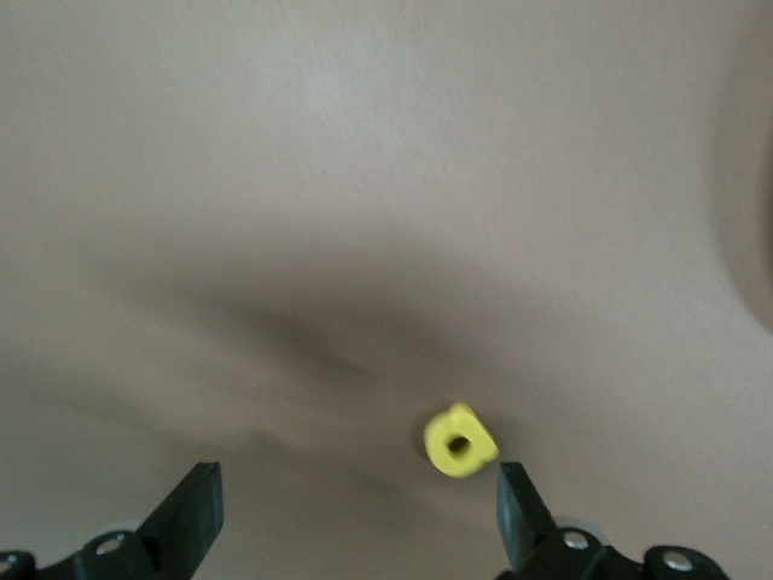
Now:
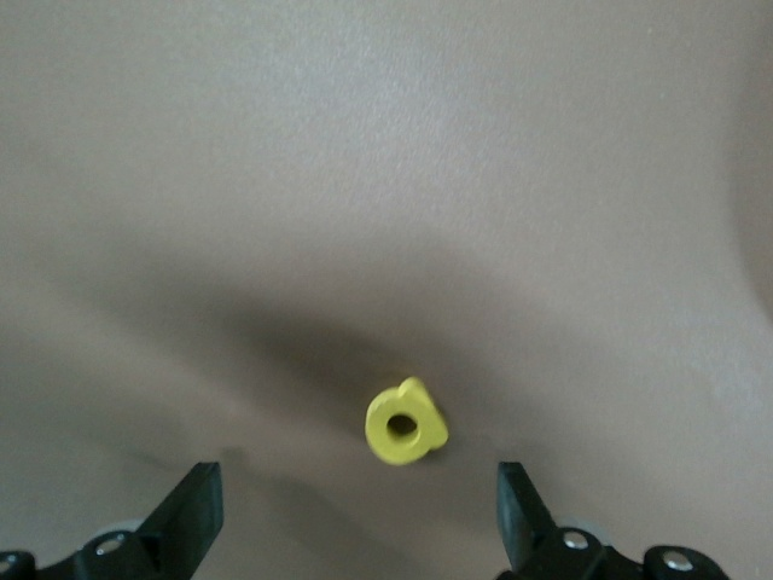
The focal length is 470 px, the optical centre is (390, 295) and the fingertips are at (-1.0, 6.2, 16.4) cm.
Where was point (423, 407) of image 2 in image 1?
[474, 426]
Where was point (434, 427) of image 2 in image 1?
[484, 443]
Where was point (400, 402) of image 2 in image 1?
[454, 426]
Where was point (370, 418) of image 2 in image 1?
[430, 440]
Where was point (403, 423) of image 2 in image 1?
[459, 442]
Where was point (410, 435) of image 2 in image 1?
[464, 451]
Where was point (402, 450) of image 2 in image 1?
[460, 464]
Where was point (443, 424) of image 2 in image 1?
[493, 437]
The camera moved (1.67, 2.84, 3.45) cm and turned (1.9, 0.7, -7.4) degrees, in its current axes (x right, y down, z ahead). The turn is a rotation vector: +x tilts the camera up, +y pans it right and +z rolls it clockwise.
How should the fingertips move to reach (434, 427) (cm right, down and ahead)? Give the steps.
Same point in image 1: (484, 443)
Lens distortion: small
With the camera's turn undone = (484, 443) rotated by (-1.9, -0.7, 7.4) degrees = (458, 471)
Parallax in y = 471 - 427 = 44 px
Pixels from centre = 471 - 295 = 176 px
Depth = (focal length * move down - pixels from centre * move ahead) / parallax = (470 * 2.84 - 176 * 3.45) / 44 = (1334.8 - 607.2) / 44 = 727.6 / 44 = 16.5 cm
Right of the camera = (x - centre x) * depth / focal length = (434 - 390) * 16.5 / 470 = 1.5 cm
Down from the camera = (y - centre y) * depth / focal length = (427 - 295) * 16.5 / 470 = 4.6 cm
From the fingertips = (right, down, depth) - fingertips = (1.5, 4.6, 16.5) - (-1.0, 6.2, 16.4) = (2.5, -1.6, 0.1) cm
Between the fingers? maybe
